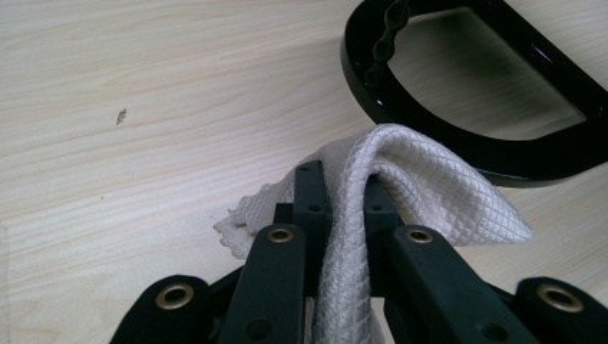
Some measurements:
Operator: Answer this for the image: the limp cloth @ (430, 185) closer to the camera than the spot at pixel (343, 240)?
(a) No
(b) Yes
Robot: (a)
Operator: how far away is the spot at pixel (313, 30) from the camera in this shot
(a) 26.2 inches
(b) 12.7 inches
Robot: (b)
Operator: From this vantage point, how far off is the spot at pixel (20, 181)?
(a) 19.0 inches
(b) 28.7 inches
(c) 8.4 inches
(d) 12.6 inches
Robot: (c)
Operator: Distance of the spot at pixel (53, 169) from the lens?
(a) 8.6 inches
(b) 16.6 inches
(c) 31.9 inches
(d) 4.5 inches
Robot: (a)
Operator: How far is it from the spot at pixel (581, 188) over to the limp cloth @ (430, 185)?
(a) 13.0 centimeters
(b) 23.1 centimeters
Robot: (b)
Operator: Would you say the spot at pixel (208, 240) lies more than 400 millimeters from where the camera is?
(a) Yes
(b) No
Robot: (b)
